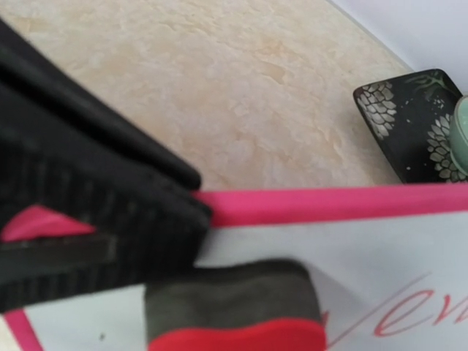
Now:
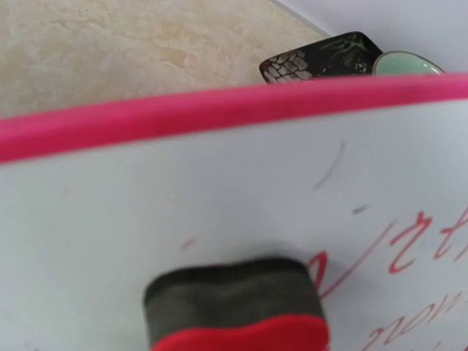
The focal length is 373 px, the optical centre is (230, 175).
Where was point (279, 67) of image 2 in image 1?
[369, 95]
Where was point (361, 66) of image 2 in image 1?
[439, 103]
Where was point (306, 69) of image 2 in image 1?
[391, 99]
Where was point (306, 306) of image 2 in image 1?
on the gripper
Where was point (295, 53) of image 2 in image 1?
[384, 83]
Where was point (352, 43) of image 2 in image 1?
[433, 79]
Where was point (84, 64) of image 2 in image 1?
[191, 68]
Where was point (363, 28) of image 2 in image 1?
[443, 66]
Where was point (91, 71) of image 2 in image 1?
[198, 75]
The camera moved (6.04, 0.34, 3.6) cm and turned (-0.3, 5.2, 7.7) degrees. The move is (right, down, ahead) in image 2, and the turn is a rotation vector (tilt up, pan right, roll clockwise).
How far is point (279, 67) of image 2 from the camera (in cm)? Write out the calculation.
Match in image 1: (369, 95)
Lens distortion: too large to triangulate
Depth by eye ≈ 41.4 cm
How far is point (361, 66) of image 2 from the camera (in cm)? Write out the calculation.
Match in image 1: (439, 103)
Lens distortion: too large to triangulate
Depth by eye ≈ 46.3 cm
